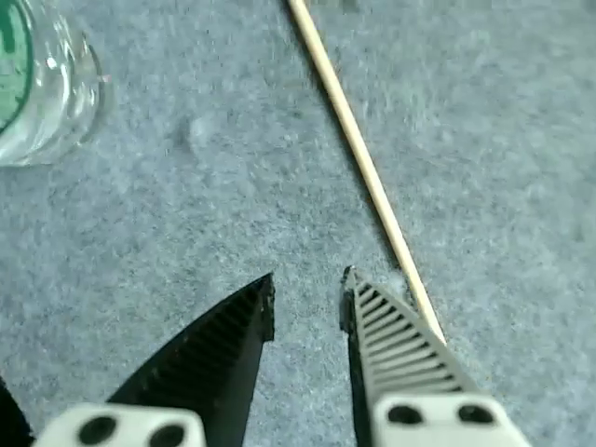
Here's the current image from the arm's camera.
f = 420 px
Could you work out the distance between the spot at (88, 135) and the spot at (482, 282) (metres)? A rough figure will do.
About 0.18 m.
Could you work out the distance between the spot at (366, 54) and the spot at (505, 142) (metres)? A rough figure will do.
About 0.07 m.
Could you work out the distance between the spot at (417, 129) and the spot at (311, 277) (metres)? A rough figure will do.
About 0.08 m.
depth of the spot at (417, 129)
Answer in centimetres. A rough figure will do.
About 18 cm.
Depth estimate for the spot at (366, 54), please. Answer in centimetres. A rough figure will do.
Depth: 18 cm.
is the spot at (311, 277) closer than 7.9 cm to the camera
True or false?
false
